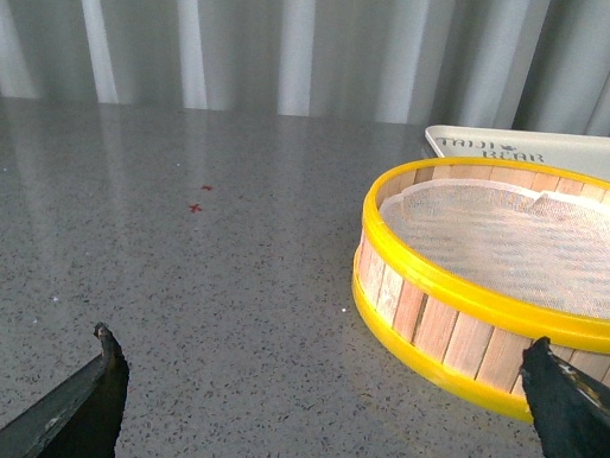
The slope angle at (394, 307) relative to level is 88 deg.
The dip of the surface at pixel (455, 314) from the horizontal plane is 82 deg.
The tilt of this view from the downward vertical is 63 deg.
